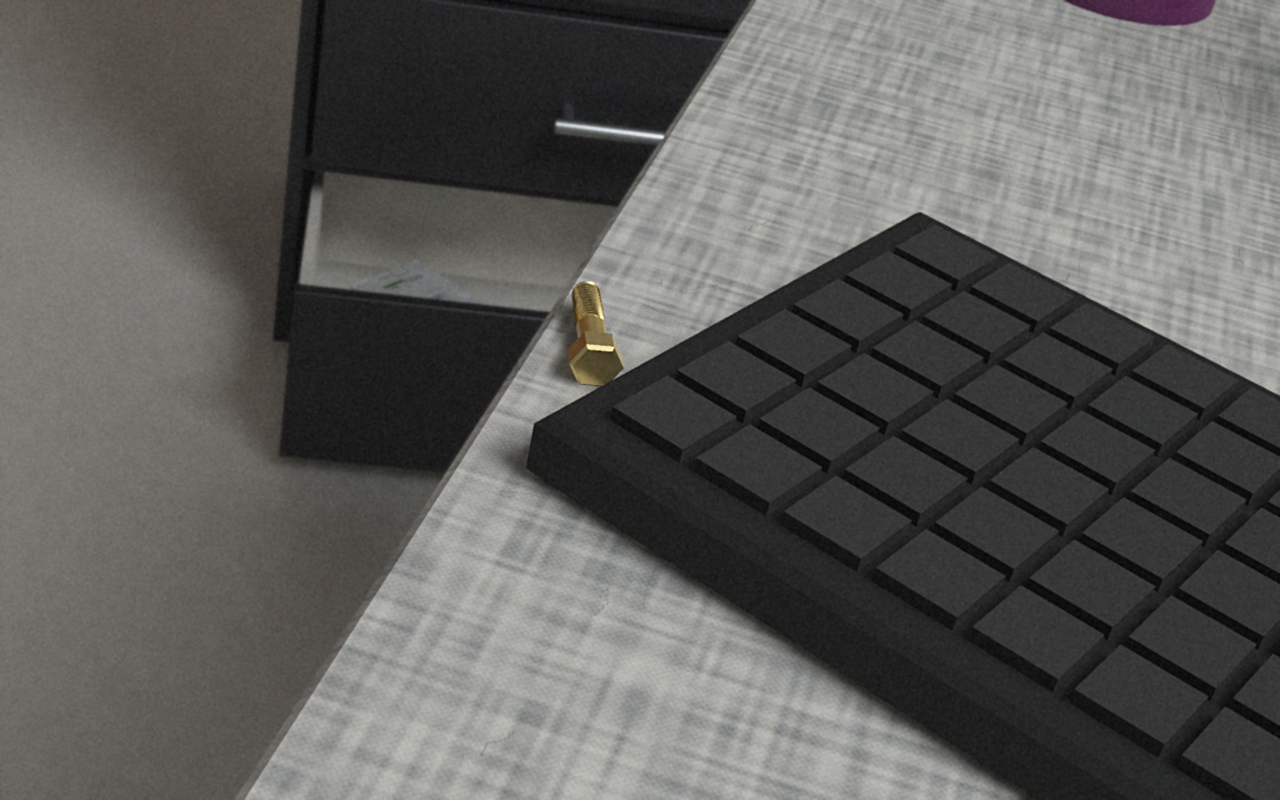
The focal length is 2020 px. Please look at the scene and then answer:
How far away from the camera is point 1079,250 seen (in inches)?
18.74

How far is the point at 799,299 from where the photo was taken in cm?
40.7

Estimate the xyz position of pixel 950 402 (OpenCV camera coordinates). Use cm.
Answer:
(5.8, 0.0, 38.0)

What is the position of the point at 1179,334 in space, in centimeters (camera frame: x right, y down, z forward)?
(12.0, -1.5, 45.1)

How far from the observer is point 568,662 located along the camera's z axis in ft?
1.074

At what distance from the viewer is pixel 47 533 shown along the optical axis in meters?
1.378

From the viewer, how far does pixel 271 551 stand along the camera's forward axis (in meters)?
1.403

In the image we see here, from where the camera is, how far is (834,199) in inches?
18.73

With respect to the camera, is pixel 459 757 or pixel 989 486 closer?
pixel 459 757

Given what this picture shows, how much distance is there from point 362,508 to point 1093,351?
109.7 centimetres

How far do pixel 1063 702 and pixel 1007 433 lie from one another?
0.069 meters

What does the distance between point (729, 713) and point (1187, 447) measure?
11.3 centimetres

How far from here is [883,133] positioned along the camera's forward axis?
510 millimetres

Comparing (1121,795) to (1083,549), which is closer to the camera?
(1121,795)

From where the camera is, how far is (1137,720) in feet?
1.029

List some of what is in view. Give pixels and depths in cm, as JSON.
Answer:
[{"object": "bolt", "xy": [593, 339], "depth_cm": 39.0}]

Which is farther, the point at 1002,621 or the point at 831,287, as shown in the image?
the point at 831,287

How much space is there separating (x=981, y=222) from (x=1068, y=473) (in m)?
0.125
